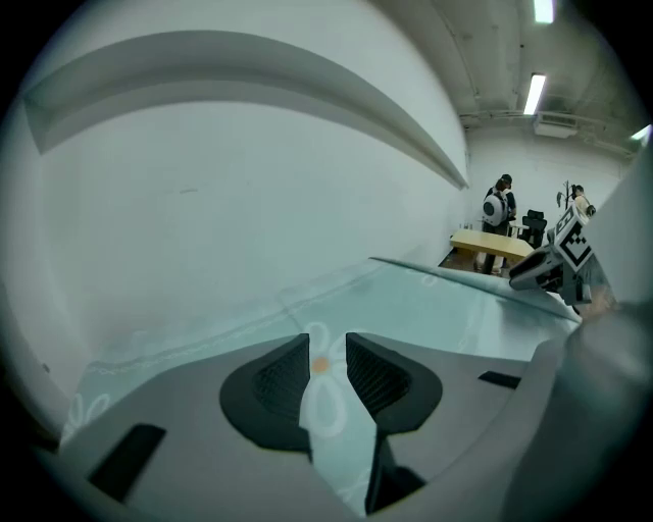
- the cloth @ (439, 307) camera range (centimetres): 25.5
